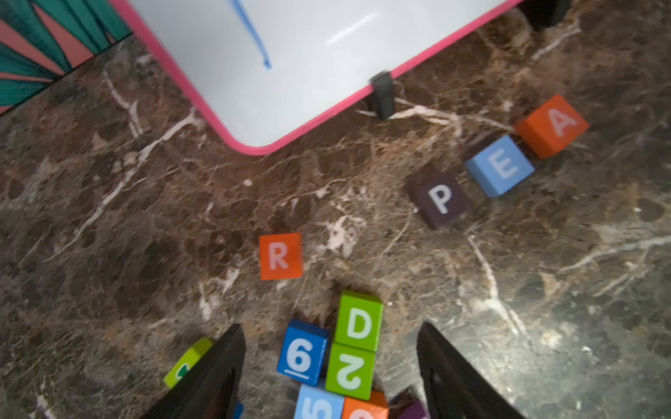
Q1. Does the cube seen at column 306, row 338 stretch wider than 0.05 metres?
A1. no

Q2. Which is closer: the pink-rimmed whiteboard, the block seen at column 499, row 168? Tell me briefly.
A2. The nearer one is the pink-rimmed whiteboard.

